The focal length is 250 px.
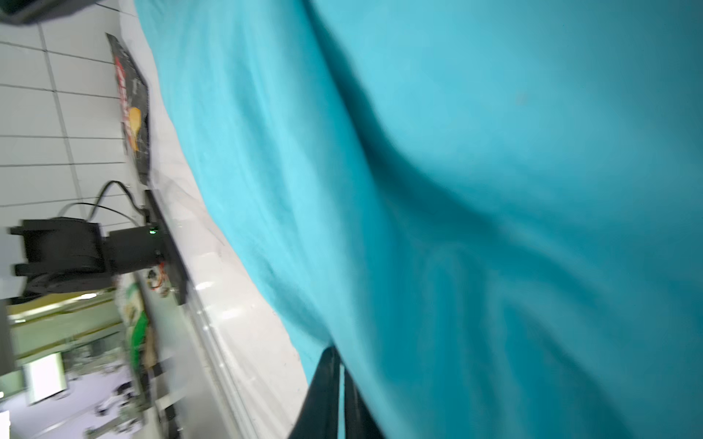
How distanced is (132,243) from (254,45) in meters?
0.406

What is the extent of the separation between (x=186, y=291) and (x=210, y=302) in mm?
94

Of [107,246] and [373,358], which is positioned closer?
[373,358]

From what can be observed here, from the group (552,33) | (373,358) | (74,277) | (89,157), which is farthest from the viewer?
(89,157)

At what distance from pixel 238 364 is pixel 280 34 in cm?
26.7

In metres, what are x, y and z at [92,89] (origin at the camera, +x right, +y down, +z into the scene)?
(-0.471, -0.225, 0.457)

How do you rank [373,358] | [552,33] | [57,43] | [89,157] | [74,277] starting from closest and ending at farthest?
[552,33], [373,358], [74,277], [57,43], [89,157]

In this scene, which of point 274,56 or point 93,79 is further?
point 93,79

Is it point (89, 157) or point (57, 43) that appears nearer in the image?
point (57, 43)

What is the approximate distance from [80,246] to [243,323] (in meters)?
0.244

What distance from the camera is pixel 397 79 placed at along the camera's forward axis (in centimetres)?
5.3

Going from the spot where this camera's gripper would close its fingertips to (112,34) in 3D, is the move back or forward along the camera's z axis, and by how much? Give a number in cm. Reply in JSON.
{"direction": "forward", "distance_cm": 30.3}

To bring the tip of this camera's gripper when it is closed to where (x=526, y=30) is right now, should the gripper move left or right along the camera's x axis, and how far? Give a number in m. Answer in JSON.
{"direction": "right", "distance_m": 0.033}

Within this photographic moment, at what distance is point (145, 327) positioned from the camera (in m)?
0.637

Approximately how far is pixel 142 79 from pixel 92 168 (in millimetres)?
335

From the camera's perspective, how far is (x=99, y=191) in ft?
1.813

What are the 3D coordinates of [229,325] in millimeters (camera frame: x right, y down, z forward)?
(-114, 97, 242)

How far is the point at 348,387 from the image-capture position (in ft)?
0.231

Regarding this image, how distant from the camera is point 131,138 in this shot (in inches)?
15.41

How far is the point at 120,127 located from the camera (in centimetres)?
51.4

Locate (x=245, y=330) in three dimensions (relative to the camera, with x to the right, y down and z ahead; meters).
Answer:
(-0.088, 0.092, 0.218)

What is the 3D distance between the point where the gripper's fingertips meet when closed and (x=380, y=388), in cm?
3.3

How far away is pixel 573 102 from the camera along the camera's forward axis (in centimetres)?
4.6

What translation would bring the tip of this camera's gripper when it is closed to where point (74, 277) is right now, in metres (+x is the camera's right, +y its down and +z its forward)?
(-0.328, 0.016, 0.202)

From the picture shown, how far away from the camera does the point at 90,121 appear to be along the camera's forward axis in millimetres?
476

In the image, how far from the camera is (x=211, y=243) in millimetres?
247

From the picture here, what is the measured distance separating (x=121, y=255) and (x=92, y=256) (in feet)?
0.116
